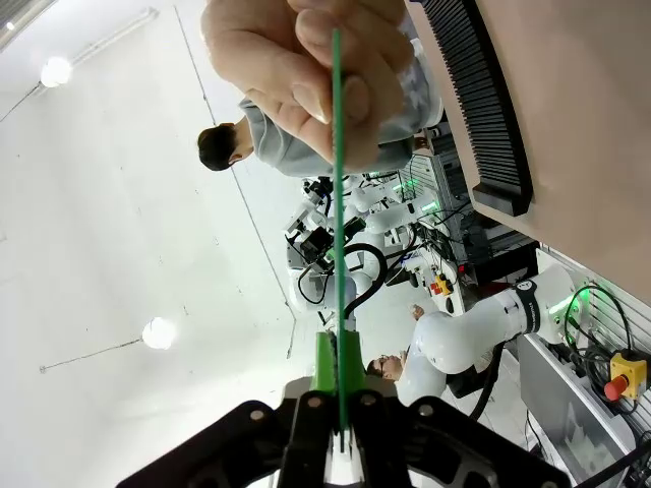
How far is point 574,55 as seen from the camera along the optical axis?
12.41 inches

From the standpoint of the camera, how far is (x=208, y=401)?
4053 millimetres

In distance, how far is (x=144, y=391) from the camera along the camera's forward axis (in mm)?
4330

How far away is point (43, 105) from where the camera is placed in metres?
3.730

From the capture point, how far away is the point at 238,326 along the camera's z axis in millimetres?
5501

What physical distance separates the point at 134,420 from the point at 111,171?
328.1cm

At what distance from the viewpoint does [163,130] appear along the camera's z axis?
4.339 metres

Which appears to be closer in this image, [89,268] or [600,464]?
[600,464]

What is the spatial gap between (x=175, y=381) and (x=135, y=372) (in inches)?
30.51

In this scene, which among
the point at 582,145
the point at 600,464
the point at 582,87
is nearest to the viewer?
the point at 582,87

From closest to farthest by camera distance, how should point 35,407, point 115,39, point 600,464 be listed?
point 600,464 → point 35,407 → point 115,39

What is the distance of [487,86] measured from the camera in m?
0.532

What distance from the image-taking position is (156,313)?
16.645 feet

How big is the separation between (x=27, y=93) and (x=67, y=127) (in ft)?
3.016

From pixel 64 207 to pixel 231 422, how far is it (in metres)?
5.534

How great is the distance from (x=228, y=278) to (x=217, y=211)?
0.998 m

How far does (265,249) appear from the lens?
17.167 ft

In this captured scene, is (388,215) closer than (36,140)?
Yes

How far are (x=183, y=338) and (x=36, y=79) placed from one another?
453.6 cm

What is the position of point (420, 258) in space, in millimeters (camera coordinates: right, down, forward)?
(670, 53, 2556)

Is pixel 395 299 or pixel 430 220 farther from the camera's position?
pixel 395 299

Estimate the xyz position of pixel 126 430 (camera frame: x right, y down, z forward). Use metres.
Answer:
(-2.405, 2.154, 3.565)

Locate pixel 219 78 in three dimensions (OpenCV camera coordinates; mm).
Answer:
(-1414, -2268, 4302)
